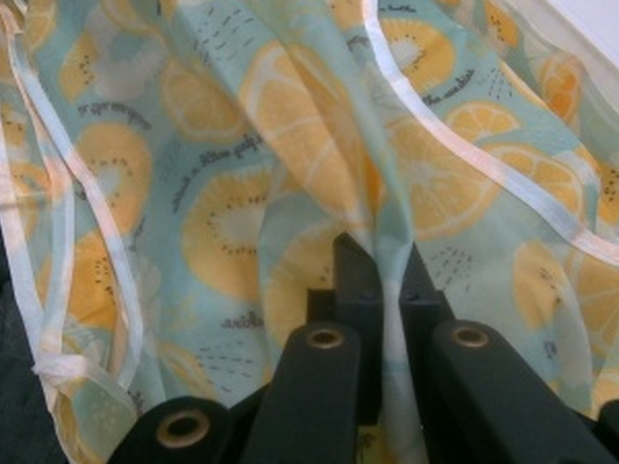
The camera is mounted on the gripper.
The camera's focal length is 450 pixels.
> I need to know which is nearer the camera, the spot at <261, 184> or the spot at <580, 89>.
Should be the spot at <261, 184>.
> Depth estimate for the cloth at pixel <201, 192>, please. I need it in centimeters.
About 15.5 cm from the camera.
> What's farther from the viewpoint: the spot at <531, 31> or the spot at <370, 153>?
That would be the spot at <531, 31>.
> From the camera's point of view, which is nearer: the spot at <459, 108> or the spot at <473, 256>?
That would be the spot at <473, 256>.
